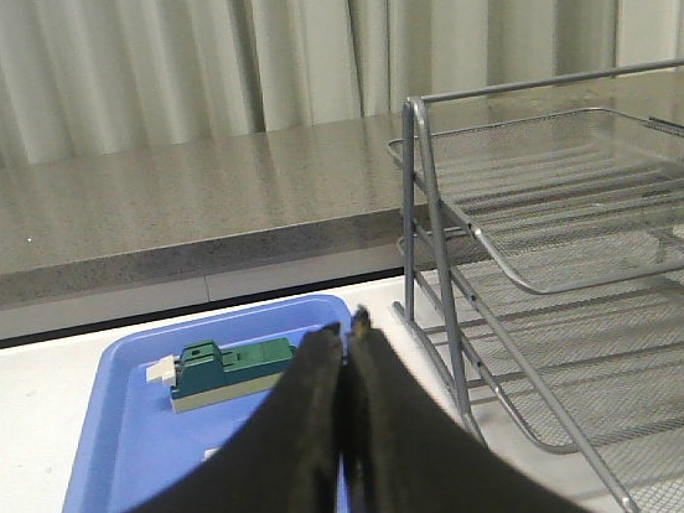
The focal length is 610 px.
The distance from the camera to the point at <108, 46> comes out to 112.0 cm.
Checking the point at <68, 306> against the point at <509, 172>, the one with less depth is the point at <509, 172>.
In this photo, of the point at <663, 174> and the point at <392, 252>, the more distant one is the point at <392, 252>.
